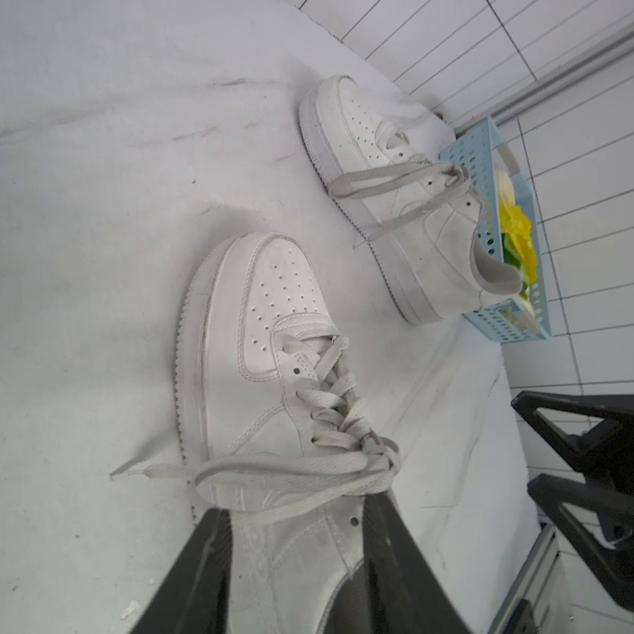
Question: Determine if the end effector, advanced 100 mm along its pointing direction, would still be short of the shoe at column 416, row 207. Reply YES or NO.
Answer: YES

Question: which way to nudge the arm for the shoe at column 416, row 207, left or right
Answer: Easy: right.

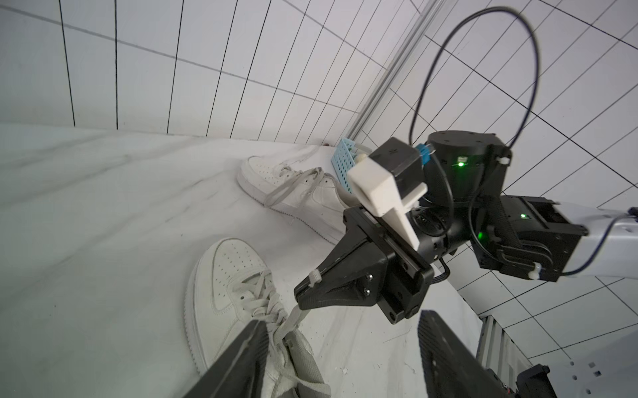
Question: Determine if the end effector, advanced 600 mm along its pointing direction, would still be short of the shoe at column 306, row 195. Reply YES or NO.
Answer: NO

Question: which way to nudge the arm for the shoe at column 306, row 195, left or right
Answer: Easy: left.

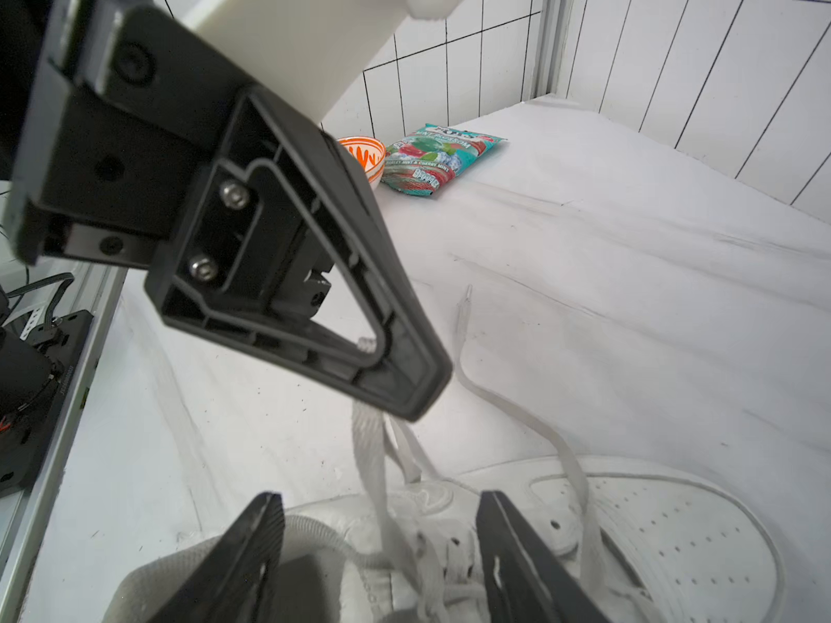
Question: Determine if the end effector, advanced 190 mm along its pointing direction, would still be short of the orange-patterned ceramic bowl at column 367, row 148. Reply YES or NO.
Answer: YES

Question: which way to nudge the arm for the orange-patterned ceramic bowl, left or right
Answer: Easy: left.

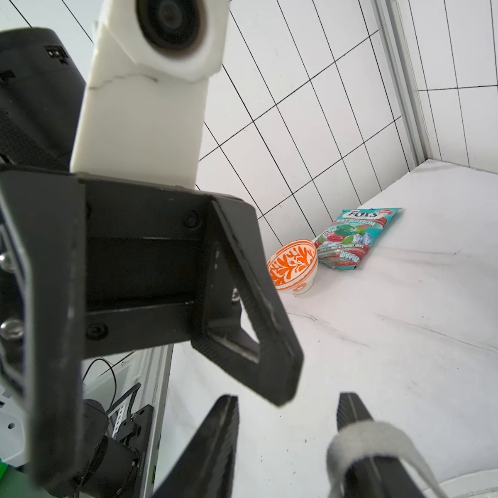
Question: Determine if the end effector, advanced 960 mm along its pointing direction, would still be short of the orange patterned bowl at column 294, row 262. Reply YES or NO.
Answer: NO

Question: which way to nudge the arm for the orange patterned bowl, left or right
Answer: Easy: right.

